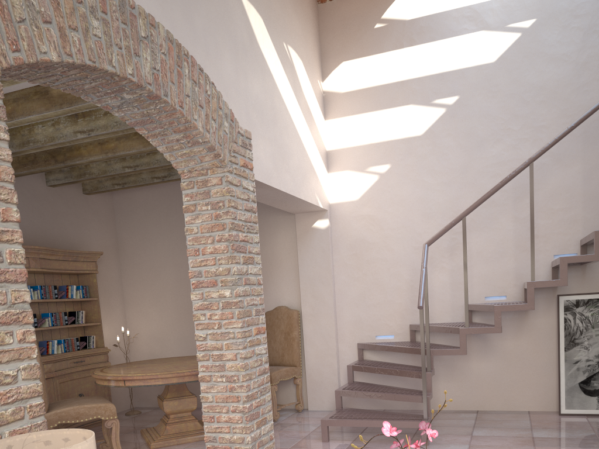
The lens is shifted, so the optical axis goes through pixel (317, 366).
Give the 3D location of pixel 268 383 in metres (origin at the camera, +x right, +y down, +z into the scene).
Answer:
(-0.40, 0.14, 4.26)

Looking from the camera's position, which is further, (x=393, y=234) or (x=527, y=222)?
(x=393, y=234)

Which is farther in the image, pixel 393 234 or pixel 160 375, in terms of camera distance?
pixel 393 234

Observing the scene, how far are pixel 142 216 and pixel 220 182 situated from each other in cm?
338

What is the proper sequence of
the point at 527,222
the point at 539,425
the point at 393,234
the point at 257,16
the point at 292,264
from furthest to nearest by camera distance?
1. the point at 292,264
2. the point at 393,234
3. the point at 527,222
4. the point at 539,425
5. the point at 257,16

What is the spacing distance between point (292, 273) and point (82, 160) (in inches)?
94.5

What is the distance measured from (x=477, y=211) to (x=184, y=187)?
301 cm

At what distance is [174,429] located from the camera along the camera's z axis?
515 centimetres

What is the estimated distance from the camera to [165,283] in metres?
6.71

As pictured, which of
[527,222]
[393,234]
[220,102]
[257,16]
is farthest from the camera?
[393,234]

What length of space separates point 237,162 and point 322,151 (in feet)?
6.86

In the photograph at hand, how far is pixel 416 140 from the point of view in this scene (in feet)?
17.9

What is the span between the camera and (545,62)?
4.98 metres

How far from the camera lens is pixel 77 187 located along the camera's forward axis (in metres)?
6.24

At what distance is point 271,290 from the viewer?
6238 millimetres

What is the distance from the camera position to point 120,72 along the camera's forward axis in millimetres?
2686

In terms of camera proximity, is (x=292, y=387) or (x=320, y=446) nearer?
(x=320, y=446)

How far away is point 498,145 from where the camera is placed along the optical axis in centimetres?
521

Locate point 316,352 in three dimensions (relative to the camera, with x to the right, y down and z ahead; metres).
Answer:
(-0.01, -0.15, 6.06)

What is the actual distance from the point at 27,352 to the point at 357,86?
4778 mm

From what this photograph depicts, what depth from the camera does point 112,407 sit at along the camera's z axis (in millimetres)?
4389

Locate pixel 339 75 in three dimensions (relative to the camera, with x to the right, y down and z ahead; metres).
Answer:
(0.23, -3.09, 5.63)

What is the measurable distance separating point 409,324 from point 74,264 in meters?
3.72
